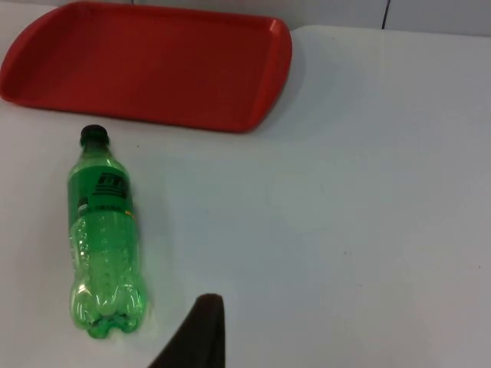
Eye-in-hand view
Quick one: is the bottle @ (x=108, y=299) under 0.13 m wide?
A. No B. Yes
B
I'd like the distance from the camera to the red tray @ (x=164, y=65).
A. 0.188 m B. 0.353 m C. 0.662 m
C
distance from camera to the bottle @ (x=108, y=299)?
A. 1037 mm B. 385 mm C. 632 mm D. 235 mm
B
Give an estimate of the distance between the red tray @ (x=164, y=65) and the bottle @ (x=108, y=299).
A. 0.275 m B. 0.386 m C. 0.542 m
B
